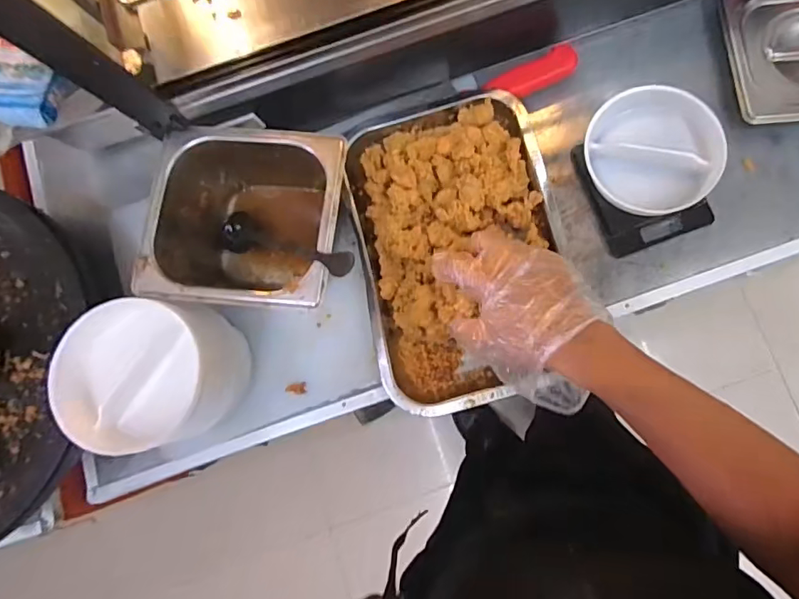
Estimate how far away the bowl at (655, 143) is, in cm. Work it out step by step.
Edges: (582, 150), (727, 150)
Actual size ≈ 14.3 cm
Size in pixels = 727 - 582 = 145 px
Focal length ≈ 520 px
Depth = focal length × actual size / size in pixels = 520 × 14.3 / 145 = 51.3 cm
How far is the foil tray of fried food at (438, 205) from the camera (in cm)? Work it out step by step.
Edges: (428, 110), (488, 404)
Actual size ≈ 29.2 cm
Size in pixels = √((488 - 428)² + (404 - 110)²) = 300 px
Depth = focal length × actual size / size in pixels = 520 × 29.2 / 300 = 50.6 cm
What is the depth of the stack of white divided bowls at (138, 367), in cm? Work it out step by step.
Edges: (47, 378), (251, 378)
Actual size ≈ 18.9 cm
Size in pixels = 251 - 47 = 204 px
Depth = focal length × actual size / size in pixels = 520 × 18.9 / 204 = 48.2 cm
